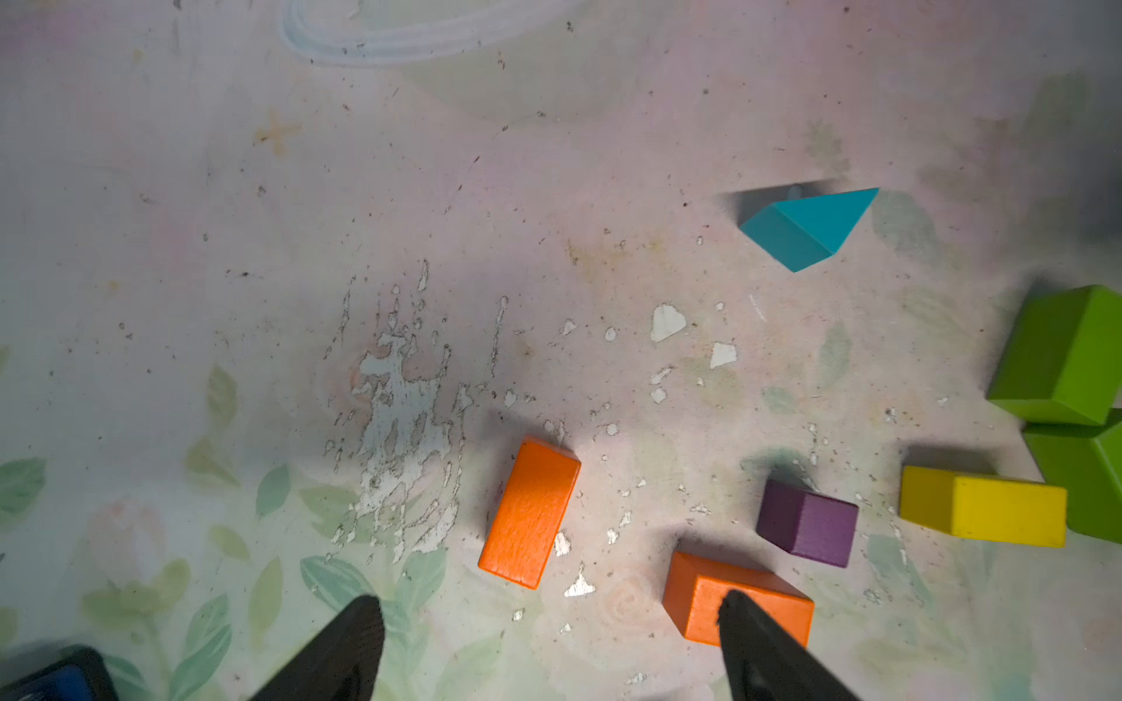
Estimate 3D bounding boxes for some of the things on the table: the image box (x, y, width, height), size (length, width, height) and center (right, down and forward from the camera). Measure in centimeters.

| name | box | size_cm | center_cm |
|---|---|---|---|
| purple cube | [756, 480, 102, 88] | [3.3, 2.8, 2.8] | [12.1, 7.9, 19.8] |

